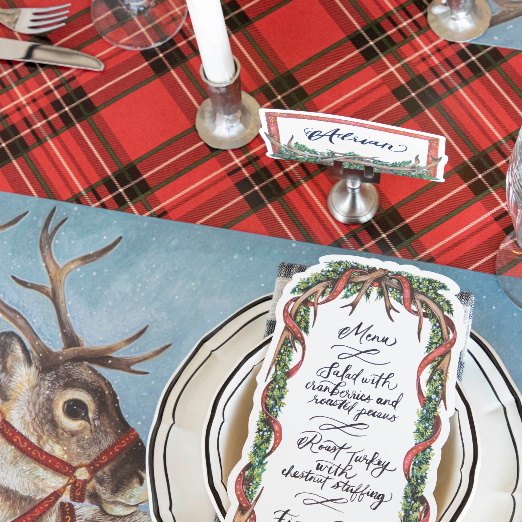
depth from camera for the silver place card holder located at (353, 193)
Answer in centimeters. About 55.7 cm.
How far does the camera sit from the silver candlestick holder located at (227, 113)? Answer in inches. Looks like 22.9 in.
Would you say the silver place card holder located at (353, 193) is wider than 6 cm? No
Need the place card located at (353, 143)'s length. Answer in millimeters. I'd put the place card located at (353, 143) at 102 mm.
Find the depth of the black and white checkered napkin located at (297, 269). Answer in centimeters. Around 53.2 cm.
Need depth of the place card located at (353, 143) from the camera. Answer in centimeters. About 46.9 cm.
